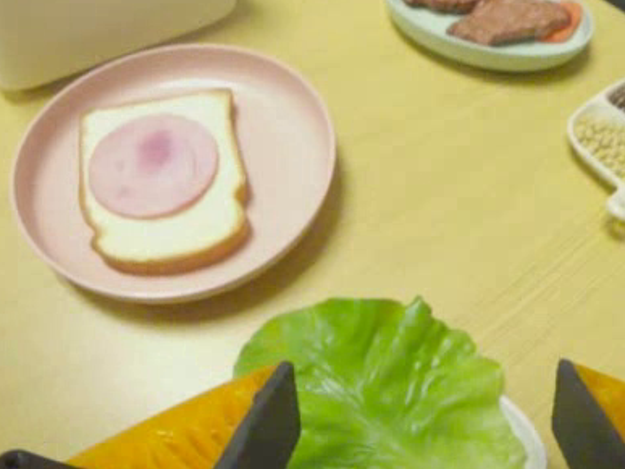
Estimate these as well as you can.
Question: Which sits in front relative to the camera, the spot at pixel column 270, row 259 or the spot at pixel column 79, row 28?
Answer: spot at pixel column 270, row 259

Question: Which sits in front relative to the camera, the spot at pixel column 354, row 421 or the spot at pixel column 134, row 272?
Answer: spot at pixel column 354, row 421

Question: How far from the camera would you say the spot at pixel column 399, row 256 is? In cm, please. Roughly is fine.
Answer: 31

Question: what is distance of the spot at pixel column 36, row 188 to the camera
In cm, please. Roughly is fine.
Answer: 30

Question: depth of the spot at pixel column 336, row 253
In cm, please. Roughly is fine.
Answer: 31

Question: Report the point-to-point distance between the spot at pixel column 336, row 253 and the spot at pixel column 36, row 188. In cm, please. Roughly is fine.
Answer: 19

